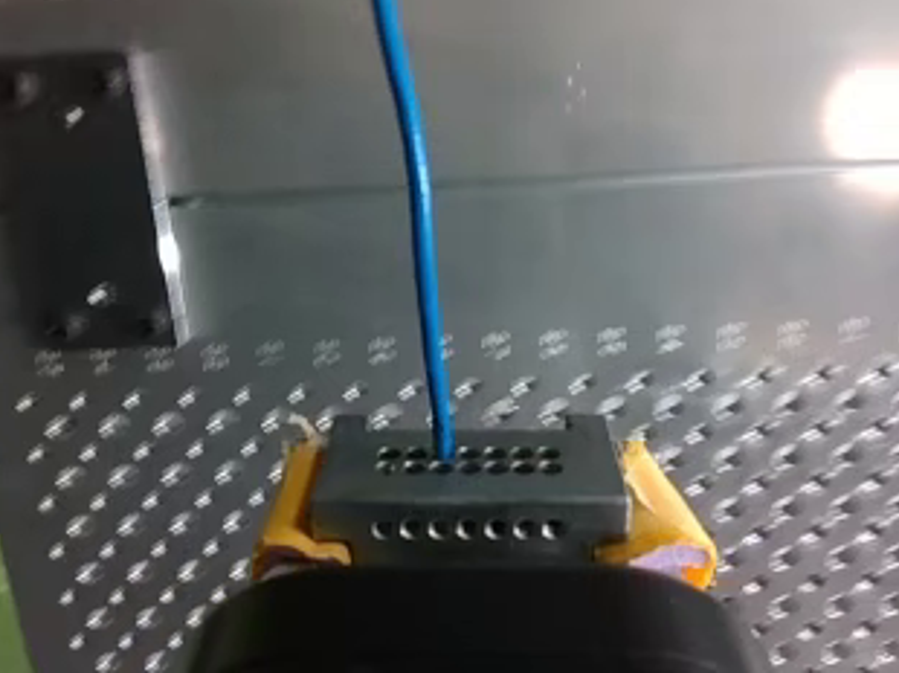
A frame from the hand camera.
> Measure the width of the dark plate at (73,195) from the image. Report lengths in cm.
About 5.3 cm across.
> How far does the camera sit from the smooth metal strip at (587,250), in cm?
Depth: 29.2 cm.
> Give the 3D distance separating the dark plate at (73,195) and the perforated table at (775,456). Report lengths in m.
About 0.257 m, straight-line.
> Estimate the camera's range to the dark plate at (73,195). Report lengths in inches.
Roughly 11.6 in from the viewpoint.
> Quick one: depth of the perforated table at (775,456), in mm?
Depth: 309 mm.
